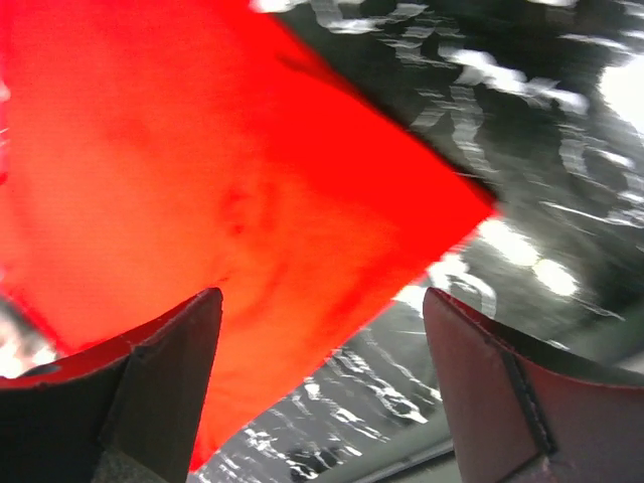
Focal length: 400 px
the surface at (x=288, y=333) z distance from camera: 325 millimetres.
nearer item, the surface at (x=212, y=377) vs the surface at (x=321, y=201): The surface at (x=321, y=201).
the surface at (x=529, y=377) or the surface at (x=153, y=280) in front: The surface at (x=529, y=377).
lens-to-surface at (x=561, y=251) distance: 194 millimetres.
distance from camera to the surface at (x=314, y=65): 201 millimetres.
